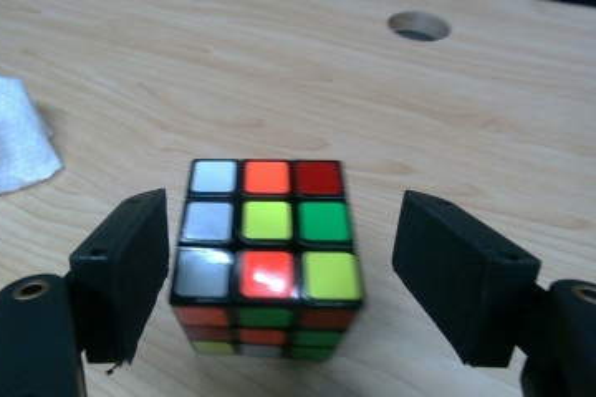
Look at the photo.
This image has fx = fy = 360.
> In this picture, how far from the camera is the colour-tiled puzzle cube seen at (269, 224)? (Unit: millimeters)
93 mm.
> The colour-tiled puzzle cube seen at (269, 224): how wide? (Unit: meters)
Something like 0.04 m.
